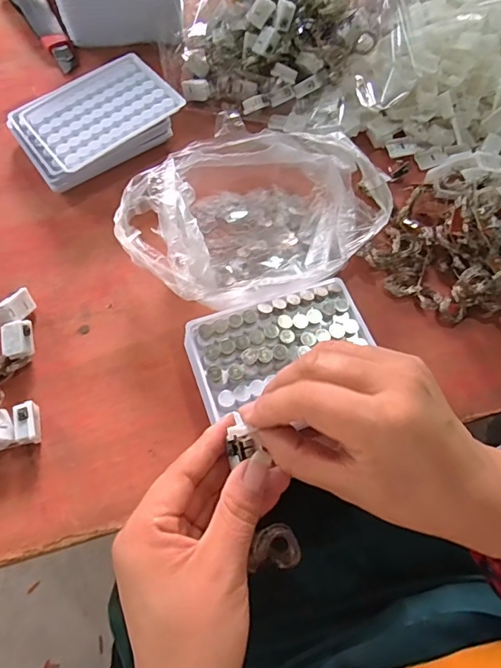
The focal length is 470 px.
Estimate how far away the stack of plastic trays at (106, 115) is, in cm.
45.5
